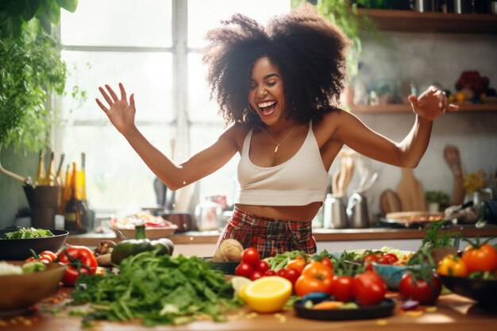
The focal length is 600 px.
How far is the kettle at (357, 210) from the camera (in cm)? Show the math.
Edges: (356, 192), (359, 228)
Actual span ≈ 23.9 cm
Span in the image = sqrt((359 - 356)^2 + (228 - 192)^2) = 36 px
Distance from the camera = focal length * actual span / span in the image = 600 * 23.9 / 36 = 398.3 cm
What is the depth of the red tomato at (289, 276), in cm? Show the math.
Edges: (278, 270), (296, 281)
Actual span ≈ 5.3 cm
Span in the image = sqrt((296 - 278)^2 + (281 - 270)^2) = 21 px
Distance from the camera = focal length * actual span / span in the image = 600 * 5.3 / 21 = 151.4 cm
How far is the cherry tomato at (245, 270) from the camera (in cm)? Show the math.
Edges: (235, 267), (253, 271)
Actual span ≈ 5.0 cm
Span in the image = sqrt((253 - 235)^2 + (271 - 267)^2) = 18 px
Distance from the camera = focal length * actual span / span in the image = 600 * 5.0 / 18 = 166.7 cm
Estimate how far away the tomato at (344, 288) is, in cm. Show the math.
Edges: (344, 275), (344, 302)
Actual span ≈ 5.9 cm
Span in the image = 302 - 275 = 27 px
Distance from the camera = focal length * actual span / span in the image = 600 * 5.9 / 27 = 131.1 cm
